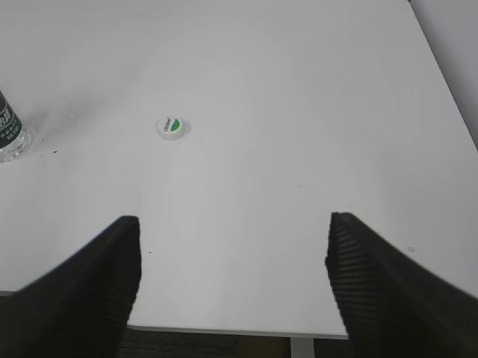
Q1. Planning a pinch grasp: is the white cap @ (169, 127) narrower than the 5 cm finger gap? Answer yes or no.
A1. Yes

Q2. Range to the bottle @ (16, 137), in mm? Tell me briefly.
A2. The range from the camera to the bottle @ (16, 137) is 410 mm.

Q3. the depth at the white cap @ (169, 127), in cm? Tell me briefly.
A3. The distance between the lens and the white cap @ (169, 127) is 44.1 cm.

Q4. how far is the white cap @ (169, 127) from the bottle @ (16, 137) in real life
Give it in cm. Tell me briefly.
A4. The real-world distance between the bottle @ (16, 137) and the white cap @ (169, 127) is approximately 16.7 cm.

